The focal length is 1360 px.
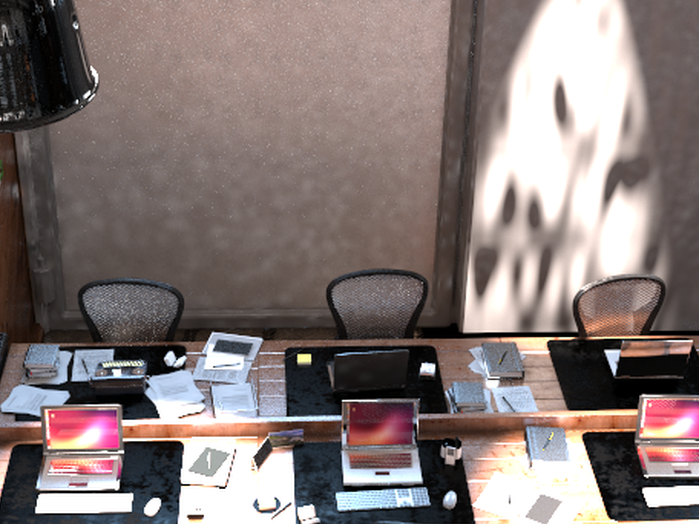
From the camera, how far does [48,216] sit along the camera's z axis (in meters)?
8.61

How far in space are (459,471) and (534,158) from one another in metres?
2.36

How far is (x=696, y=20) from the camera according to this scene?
7867mm

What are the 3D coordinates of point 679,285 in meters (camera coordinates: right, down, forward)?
(2.15, 0.16, 8.80)

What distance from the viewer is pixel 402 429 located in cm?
675

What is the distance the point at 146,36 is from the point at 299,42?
35.7 inches

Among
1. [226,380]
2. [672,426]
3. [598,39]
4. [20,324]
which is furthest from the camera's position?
[20,324]

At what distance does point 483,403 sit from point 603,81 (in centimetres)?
220

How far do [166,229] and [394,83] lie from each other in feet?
5.75

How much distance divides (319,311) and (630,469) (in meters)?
2.95

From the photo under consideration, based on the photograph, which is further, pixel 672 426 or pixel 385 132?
pixel 385 132

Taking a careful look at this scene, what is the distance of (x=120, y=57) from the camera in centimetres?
816

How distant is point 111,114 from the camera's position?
834 cm

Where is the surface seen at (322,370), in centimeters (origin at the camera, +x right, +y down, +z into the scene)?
(-15, 59, 743)

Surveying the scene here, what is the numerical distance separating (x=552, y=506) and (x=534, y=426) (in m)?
0.61

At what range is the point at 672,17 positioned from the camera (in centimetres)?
785

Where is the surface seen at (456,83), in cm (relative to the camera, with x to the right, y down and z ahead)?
(65, -109, 829)

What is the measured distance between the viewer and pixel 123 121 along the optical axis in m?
8.37

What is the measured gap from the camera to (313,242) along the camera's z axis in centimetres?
887

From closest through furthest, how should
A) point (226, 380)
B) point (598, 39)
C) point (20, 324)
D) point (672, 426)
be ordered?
point (672, 426) < point (226, 380) < point (598, 39) < point (20, 324)

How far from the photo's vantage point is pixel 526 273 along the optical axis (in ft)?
28.5

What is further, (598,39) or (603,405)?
(598,39)
